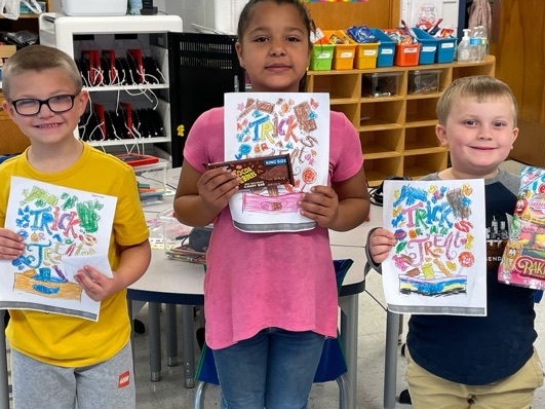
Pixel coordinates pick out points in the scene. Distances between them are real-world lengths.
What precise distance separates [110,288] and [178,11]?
3894 millimetres

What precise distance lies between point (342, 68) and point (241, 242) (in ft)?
10.6

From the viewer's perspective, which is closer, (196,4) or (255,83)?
(255,83)

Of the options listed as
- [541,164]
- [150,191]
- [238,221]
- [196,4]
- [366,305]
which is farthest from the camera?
[541,164]

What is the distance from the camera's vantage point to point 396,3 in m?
5.09

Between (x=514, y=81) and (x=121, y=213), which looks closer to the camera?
(x=121, y=213)

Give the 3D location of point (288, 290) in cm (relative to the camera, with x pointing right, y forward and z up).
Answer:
(3, 161, -17)

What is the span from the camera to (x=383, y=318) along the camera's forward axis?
335 centimetres

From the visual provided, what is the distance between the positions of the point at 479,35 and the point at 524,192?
149 inches

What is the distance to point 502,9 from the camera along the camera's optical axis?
6252 mm

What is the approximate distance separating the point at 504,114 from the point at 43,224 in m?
0.95

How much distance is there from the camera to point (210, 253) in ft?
5.48

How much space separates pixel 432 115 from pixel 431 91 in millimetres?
168

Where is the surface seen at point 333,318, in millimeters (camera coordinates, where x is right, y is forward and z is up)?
(129, 1675, -241)

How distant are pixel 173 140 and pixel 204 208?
2011 mm

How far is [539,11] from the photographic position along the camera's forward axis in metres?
5.83

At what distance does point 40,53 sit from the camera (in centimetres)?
163

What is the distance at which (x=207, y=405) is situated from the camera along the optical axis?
2.62m

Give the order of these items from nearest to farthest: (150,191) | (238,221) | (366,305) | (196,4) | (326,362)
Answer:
(238,221) → (326,362) → (150,191) → (366,305) → (196,4)

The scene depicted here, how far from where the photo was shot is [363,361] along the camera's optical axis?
2948mm

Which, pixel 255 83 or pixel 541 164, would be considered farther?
pixel 541 164

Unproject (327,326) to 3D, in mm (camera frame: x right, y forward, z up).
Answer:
(117, 1660, -256)

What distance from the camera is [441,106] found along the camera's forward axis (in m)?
1.65
